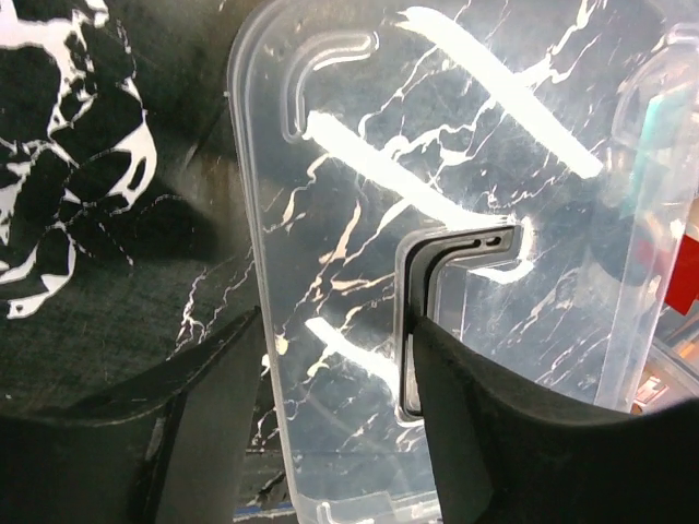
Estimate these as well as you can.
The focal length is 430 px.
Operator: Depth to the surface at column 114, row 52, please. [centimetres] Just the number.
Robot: 10.5
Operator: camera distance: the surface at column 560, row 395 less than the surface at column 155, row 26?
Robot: Yes.
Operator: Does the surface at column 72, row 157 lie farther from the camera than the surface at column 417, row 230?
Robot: No.
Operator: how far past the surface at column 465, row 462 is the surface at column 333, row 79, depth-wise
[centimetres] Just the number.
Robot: 5.3
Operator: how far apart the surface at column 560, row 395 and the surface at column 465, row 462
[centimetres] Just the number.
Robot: 2.2
